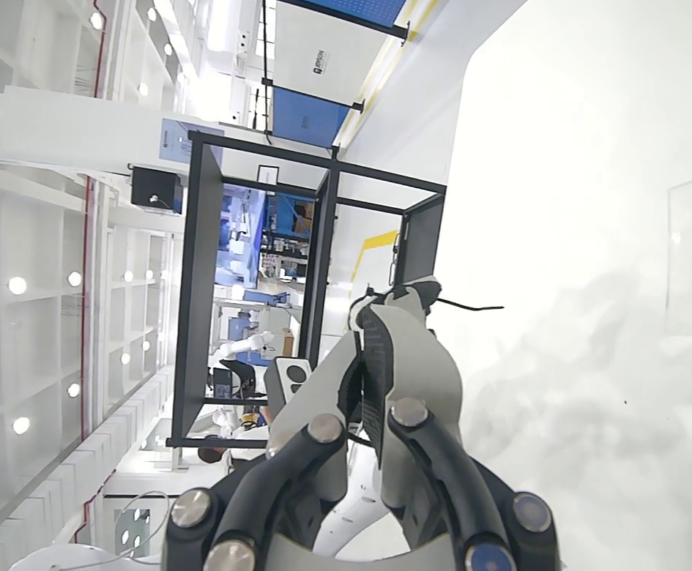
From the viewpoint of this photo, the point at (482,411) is 0.42 metres away.
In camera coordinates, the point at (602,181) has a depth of 0.30 metres.
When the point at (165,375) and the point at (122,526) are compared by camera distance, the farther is the point at (165,375).
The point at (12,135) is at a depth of 2.86 metres.
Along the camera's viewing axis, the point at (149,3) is 4.64 metres out.
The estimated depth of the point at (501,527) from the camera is 0.06 metres.
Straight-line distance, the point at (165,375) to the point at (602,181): 6.24 metres.
